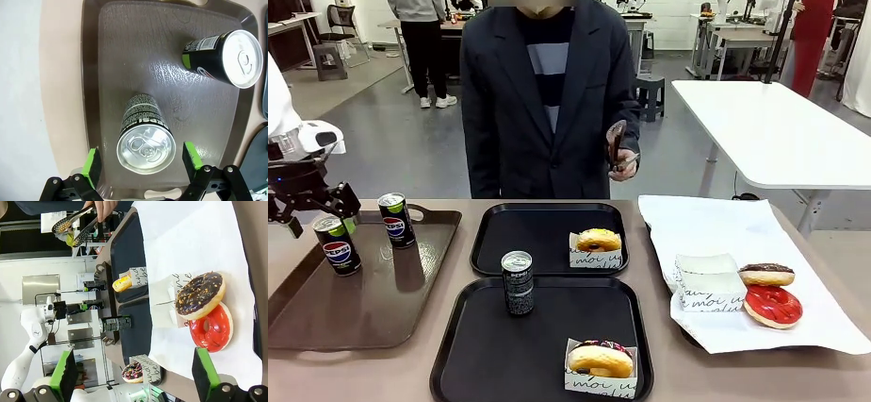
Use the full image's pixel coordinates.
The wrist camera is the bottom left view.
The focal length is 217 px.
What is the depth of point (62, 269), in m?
4.118
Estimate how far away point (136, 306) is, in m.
0.735
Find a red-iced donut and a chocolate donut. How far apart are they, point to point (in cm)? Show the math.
Red-iced donut: pixel (212, 326), depth ~ 32.6 cm
Chocolate donut: pixel (199, 291), depth ~ 32.1 cm
Offset in the image plane ~ 6.1 cm
Depth offset = 32.6 - 32.1 = 0.5 cm
Straight-line distance = sqrt(offset in the image plane**2 + depth offset**2) = sqrt(6.1**2 + 0.5**2) = 6.1 cm
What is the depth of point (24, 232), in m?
3.937
